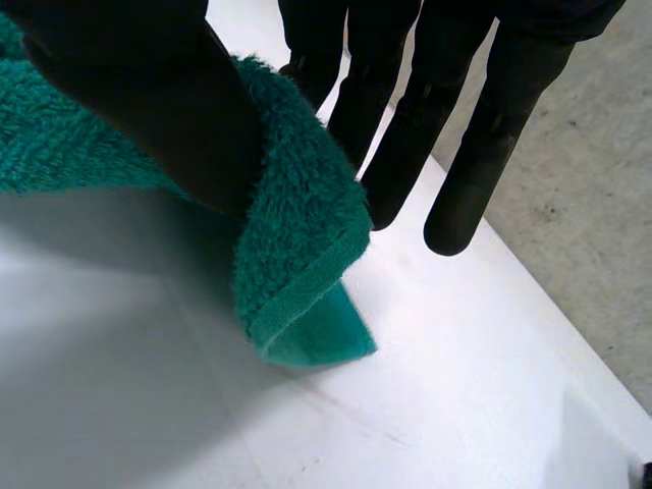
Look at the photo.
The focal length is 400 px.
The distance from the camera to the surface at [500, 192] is 59.0 cm.
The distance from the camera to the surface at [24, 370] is 11.5 cm.
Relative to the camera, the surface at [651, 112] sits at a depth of 48.1 cm.
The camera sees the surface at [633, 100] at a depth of 49.0 cm.
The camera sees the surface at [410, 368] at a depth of 23.1 cm.
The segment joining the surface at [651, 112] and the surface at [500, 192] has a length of 19.2 cm.
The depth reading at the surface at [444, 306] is 31.9 cm.
